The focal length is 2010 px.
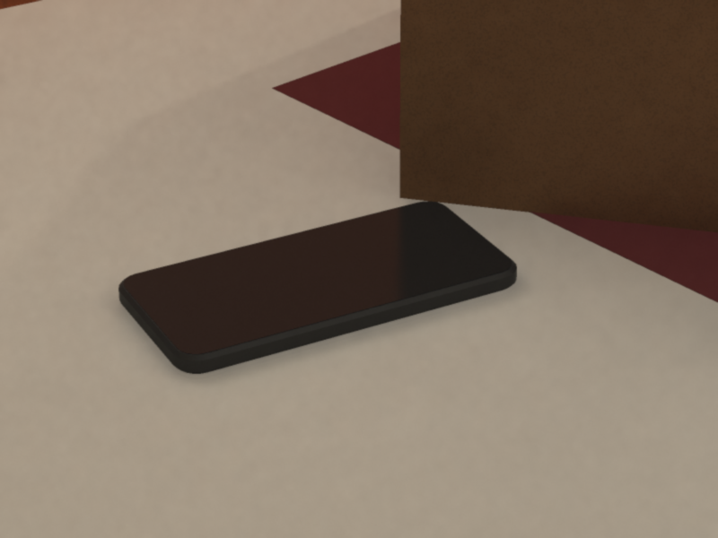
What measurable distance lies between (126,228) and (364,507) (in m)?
0.219

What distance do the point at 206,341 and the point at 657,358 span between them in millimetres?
166

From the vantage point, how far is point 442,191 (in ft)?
2.781

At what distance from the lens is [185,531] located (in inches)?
25.62

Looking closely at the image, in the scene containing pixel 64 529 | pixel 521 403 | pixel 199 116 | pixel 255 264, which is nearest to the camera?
pixel 64 529

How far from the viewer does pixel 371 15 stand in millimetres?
1032

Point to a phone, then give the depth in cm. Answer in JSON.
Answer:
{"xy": [313, 285], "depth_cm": 77.3}

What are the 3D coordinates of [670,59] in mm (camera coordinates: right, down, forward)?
(123, -83, 794)

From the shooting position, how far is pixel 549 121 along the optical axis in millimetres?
820

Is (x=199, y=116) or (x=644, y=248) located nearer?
(x=644, y=248)

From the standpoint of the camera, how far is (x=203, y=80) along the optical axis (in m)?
0.962

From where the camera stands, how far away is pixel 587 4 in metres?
0.791

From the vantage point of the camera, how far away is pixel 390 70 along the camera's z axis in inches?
38.20

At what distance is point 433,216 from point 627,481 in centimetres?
18.5

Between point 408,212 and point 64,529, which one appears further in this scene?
point 408,212

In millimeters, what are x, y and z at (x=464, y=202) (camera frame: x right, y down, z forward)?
(44, -28, 848)

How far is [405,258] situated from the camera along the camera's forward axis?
79.1cm

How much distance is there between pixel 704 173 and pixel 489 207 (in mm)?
91
